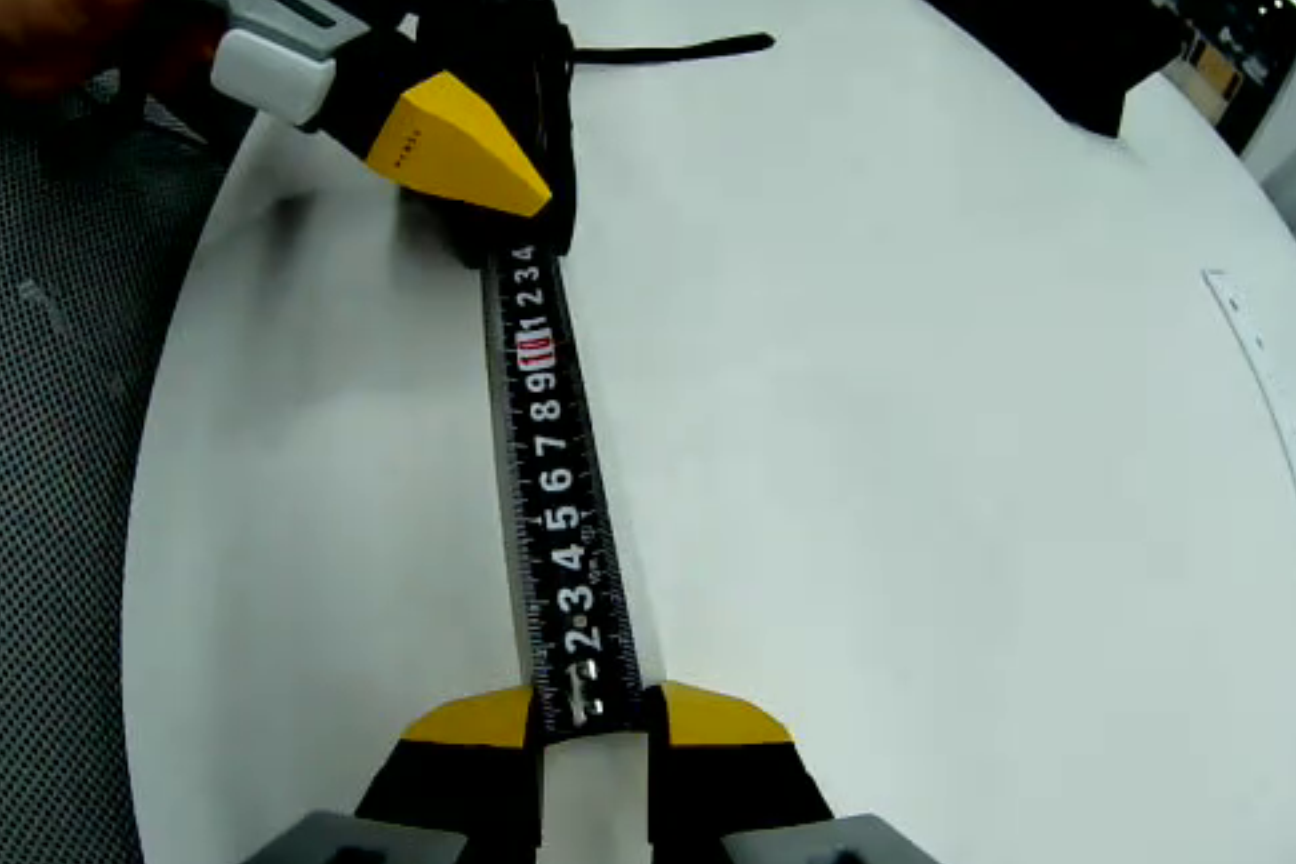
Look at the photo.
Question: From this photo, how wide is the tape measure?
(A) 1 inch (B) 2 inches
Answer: A

